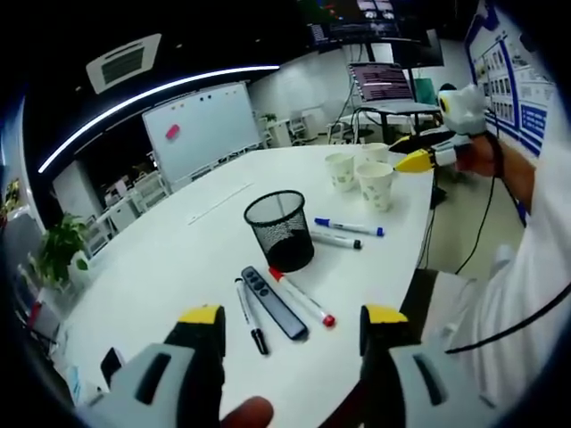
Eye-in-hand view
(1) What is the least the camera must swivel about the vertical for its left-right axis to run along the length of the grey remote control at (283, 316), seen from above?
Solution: 55 degrees
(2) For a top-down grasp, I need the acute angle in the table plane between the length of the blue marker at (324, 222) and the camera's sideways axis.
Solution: 37 degrees
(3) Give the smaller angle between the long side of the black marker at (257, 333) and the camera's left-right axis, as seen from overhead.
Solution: 66 degrees
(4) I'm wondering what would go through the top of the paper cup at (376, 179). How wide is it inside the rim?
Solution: 6.6 centimetres
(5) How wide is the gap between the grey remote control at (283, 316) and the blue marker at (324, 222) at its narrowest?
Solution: 14.6 centimetres
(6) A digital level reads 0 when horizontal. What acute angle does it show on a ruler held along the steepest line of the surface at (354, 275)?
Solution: 0 degrees
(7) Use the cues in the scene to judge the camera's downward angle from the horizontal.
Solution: 30 degrees
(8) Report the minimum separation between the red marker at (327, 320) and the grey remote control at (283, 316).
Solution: 1.4 centimetres
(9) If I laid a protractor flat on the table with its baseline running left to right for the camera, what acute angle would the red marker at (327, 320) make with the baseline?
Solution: 54 degrees
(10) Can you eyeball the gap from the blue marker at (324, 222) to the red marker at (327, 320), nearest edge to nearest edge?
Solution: 12.5 centimetres
